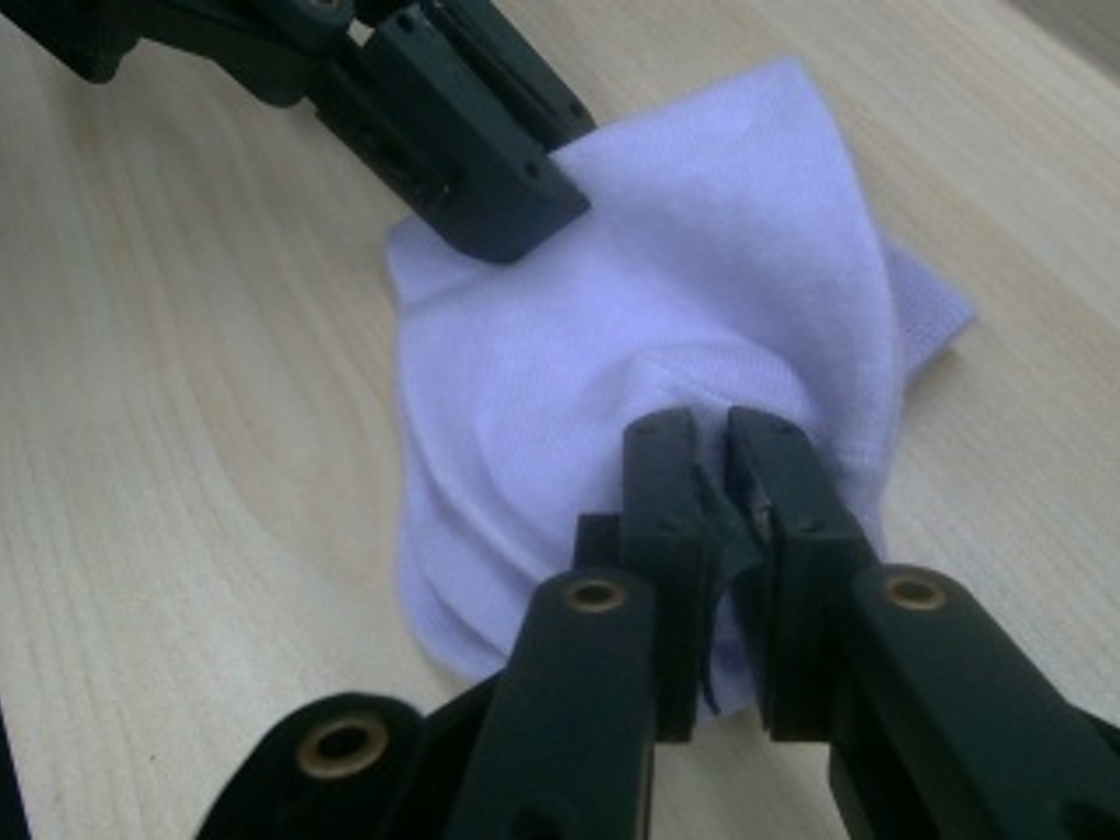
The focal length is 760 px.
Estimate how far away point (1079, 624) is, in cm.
11.2
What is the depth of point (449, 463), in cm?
10.5
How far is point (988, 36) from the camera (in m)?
0.155
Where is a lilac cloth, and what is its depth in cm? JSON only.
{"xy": [722, 295], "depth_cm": 10.0}
